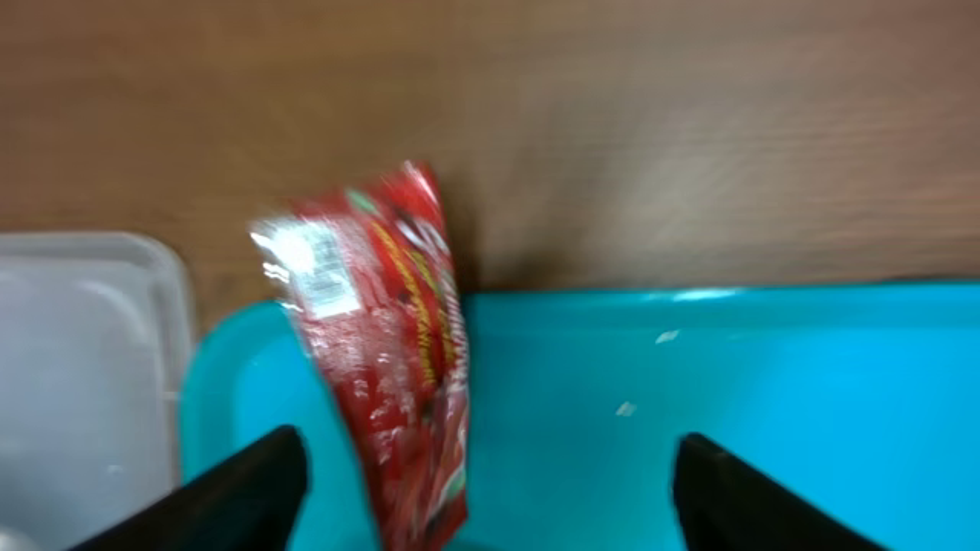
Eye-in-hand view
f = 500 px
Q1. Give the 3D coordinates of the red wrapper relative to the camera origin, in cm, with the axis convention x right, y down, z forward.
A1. (-4.4, -0.5, 16.4)

